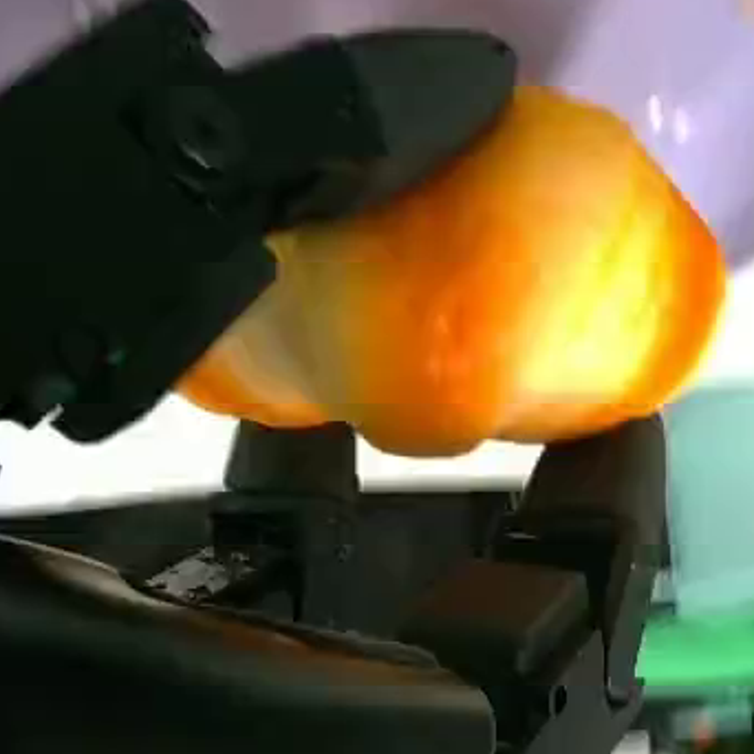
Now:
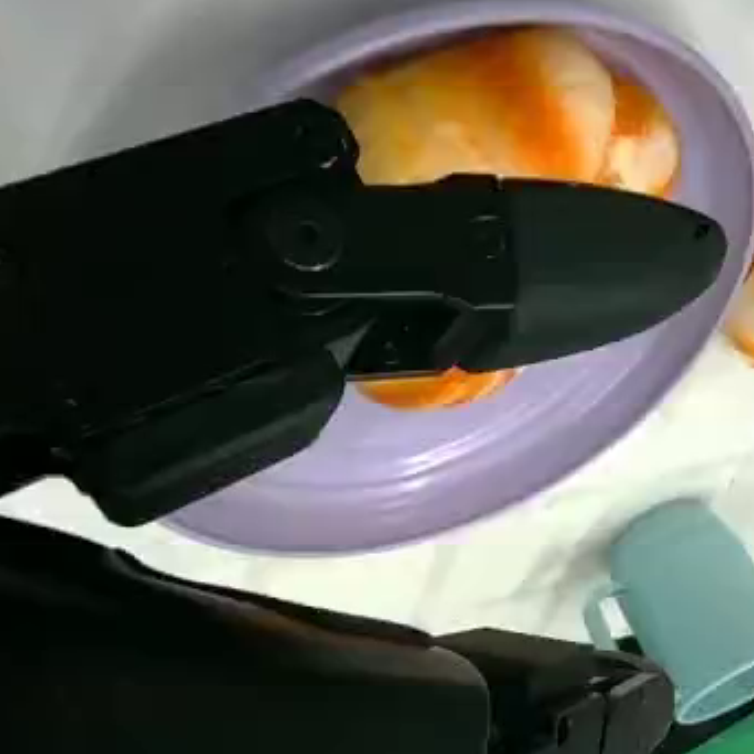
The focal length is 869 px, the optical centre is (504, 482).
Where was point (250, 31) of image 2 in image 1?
out of view
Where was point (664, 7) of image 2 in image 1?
out of view
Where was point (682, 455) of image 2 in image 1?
out of view
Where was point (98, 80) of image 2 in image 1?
out of view
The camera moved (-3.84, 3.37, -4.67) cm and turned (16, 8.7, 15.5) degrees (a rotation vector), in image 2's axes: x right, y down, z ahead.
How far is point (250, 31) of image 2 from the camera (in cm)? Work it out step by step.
Same point in image 1: out of view, so can't triangulate
Estimated depth: about 18.1 cm
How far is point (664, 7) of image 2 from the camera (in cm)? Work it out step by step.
Same point in image 1: out of view, so can't triangulate
Estimated depth: about 21.8 cm
